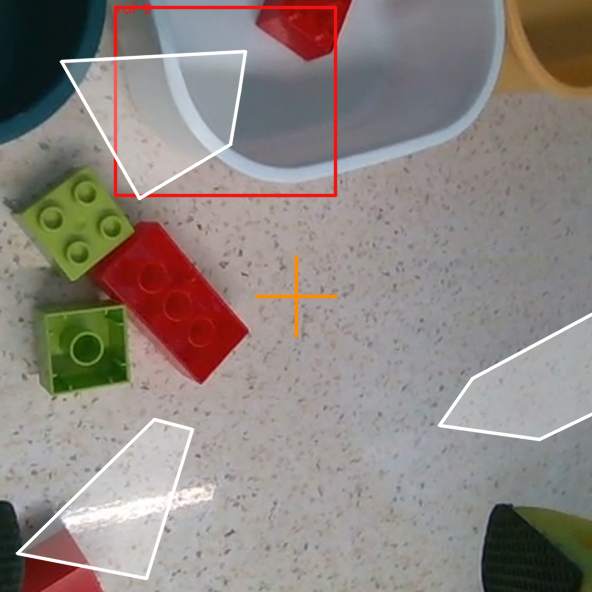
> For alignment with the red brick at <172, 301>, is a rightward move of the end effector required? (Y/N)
N.
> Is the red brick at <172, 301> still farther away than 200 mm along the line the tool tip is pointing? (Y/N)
N.
